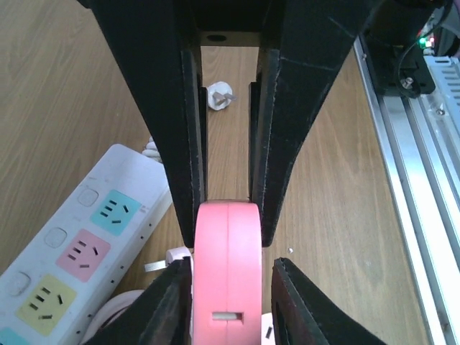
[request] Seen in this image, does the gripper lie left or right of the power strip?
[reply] Right.
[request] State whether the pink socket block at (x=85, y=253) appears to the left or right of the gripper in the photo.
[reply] Left.
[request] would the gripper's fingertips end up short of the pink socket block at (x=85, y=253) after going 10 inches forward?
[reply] No.
